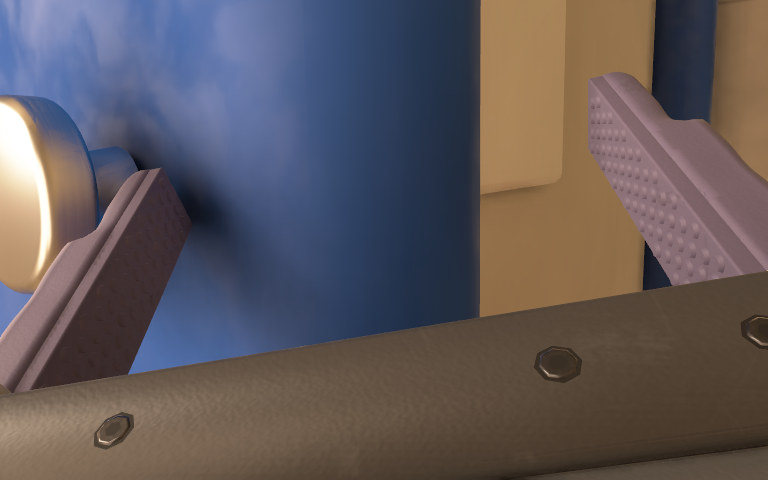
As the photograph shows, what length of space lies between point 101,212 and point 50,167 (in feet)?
0.10

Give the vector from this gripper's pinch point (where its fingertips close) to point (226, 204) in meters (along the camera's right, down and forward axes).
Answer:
(-0.040, 0.012, 0.004)

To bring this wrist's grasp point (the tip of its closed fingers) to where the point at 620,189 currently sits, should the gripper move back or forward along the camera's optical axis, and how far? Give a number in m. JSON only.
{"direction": "back", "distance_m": 0.025}

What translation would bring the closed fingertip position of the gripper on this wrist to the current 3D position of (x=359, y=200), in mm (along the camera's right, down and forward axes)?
(-4, 12, -5)

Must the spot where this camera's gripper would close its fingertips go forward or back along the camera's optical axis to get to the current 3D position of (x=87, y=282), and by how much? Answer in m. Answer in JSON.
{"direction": "back", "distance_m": 0.036}

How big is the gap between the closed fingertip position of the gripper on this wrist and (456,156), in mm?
24

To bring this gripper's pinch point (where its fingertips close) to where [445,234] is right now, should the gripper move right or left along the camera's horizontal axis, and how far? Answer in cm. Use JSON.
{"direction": "right", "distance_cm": 2.0}

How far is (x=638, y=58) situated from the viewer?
2.526ft

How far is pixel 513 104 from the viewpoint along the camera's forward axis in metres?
0.41

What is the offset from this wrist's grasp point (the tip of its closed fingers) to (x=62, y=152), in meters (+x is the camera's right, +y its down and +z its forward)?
(-0.080, 0.000, -0.006)

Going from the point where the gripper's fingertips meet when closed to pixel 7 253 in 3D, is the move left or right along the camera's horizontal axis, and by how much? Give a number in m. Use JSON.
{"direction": "left", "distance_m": 0.103}

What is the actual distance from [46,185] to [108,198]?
0.091ft

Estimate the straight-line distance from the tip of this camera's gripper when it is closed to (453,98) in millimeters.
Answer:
28

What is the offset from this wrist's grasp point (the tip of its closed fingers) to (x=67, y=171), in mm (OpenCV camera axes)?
(-78, 5, -6)

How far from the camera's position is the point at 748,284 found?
0.203ft

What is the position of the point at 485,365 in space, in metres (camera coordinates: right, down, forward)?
(0.011, 0.014, 0.061)

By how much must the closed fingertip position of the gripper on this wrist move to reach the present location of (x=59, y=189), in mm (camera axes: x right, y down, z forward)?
(-79, 9, -8)

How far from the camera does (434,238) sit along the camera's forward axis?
0.16m

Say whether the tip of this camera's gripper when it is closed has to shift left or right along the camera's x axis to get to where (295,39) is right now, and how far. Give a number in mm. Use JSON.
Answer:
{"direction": "left", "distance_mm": 19}

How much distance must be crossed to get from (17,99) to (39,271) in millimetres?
46
